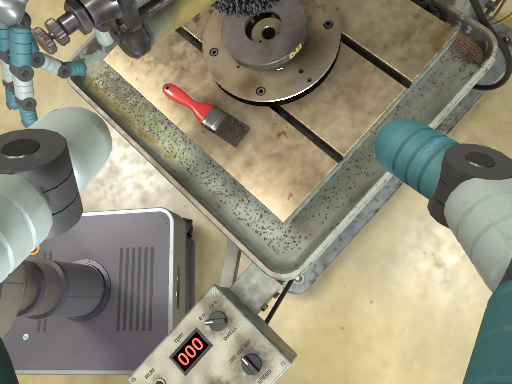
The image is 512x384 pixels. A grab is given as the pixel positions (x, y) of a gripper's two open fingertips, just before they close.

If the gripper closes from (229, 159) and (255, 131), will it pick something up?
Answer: No

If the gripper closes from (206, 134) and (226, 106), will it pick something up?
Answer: Yes

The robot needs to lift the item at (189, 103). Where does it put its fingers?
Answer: [[203, 132], [221, 104]]

